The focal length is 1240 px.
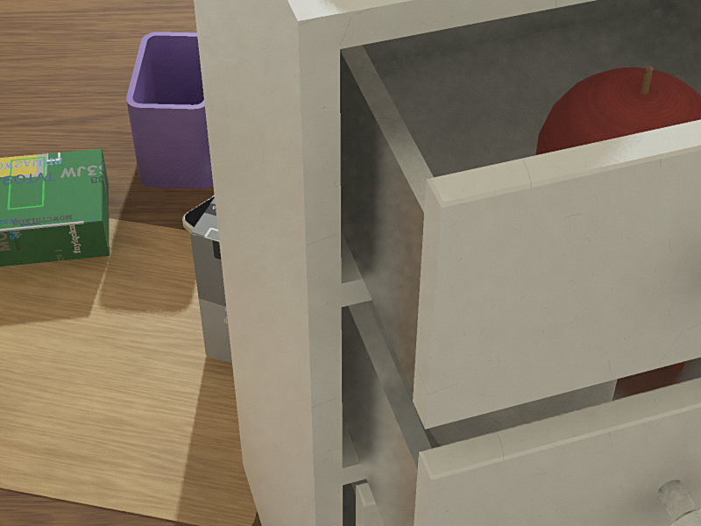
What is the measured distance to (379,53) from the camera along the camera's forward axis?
1.777 ft

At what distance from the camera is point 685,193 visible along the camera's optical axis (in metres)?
0.366

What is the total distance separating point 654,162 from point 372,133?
9.3 centimetres

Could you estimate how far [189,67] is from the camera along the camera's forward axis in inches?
41.97

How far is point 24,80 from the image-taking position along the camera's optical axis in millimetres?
1138

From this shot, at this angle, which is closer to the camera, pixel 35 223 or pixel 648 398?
pixel 648 398

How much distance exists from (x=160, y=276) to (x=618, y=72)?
1.909 ft

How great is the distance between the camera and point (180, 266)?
0.975 m

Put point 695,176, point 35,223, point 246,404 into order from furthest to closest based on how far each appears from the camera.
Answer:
point 35,223, point 246,404, point 695,176

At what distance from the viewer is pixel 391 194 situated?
394 mm

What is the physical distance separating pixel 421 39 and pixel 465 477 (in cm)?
20.8

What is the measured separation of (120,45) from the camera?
1.175 meters

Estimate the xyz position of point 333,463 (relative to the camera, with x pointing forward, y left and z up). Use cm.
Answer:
(53.8, 0.7, -8.7)

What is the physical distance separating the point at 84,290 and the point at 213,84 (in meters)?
0.421

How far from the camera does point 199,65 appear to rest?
1063 millimetres

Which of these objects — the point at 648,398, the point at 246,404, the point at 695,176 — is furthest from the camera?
the point at 246,404

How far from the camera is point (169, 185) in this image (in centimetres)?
103.6

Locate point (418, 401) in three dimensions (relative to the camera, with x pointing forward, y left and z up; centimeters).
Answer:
(41.1, -2.2, -4.6)

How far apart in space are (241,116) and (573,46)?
15.4cm

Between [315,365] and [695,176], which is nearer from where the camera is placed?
[695,176]

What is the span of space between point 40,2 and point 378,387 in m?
0.867

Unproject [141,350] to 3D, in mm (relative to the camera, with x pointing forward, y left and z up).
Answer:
(916, 154, -64)

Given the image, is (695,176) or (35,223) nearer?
(695,176)
